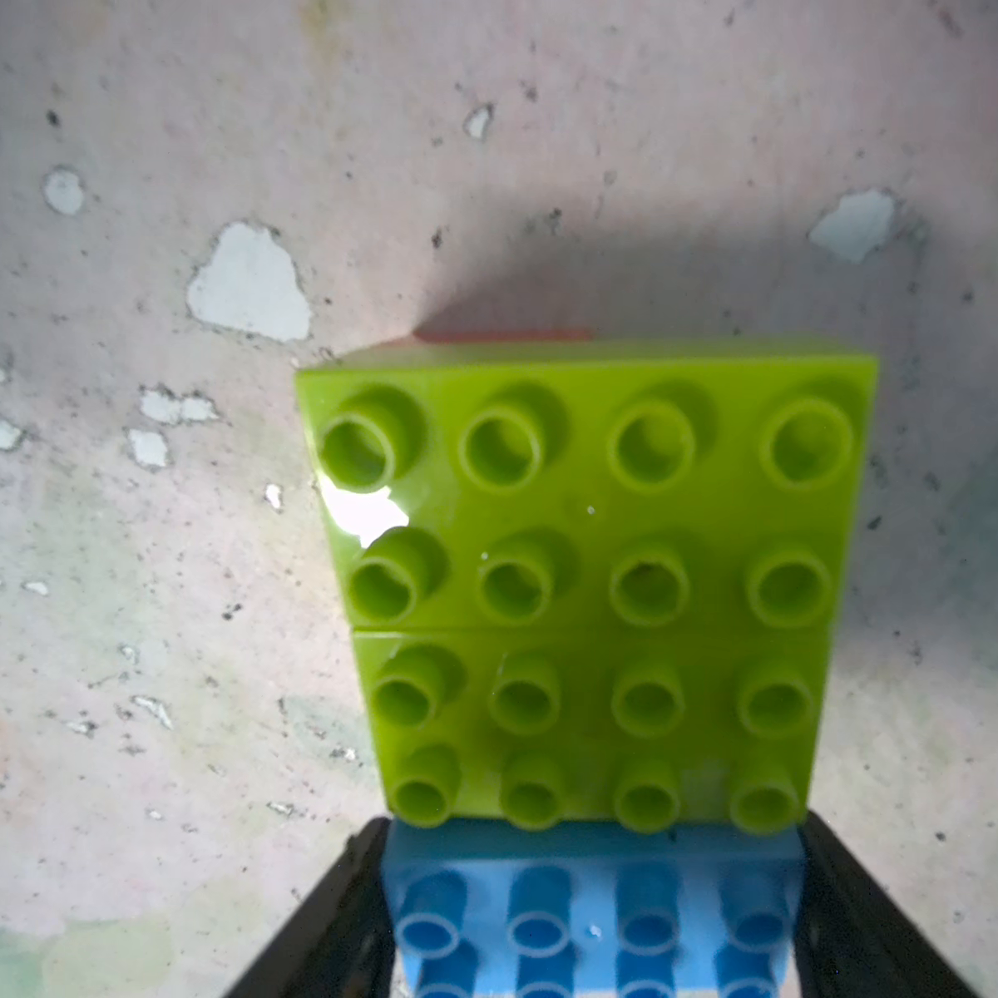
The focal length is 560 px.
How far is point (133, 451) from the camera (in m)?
0.109
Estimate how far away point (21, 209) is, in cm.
9.5
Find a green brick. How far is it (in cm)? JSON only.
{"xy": [645, 729], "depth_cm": 7.3}
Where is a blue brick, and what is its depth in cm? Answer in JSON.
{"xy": [584, 906], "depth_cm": 8.2}
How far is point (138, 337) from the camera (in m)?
0.102
